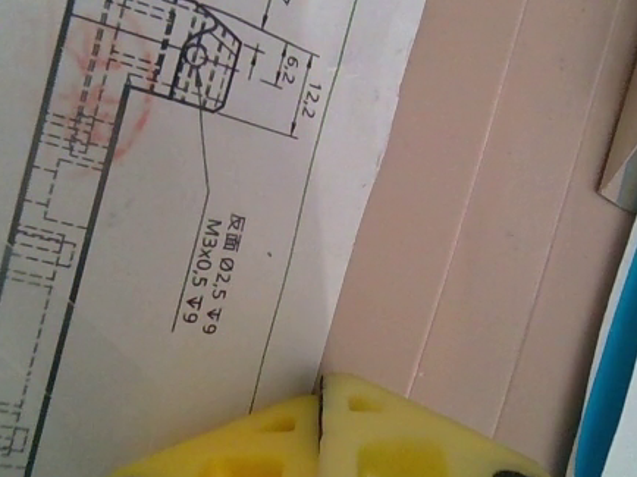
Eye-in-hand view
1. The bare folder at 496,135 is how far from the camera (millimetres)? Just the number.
103
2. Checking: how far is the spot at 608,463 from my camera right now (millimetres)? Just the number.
138
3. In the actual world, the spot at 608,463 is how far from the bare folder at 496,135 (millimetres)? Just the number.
86
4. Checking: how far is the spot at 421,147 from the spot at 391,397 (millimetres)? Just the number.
41
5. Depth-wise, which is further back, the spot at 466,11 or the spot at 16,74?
spot at 466,11
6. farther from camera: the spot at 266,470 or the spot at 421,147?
spot at 421,147
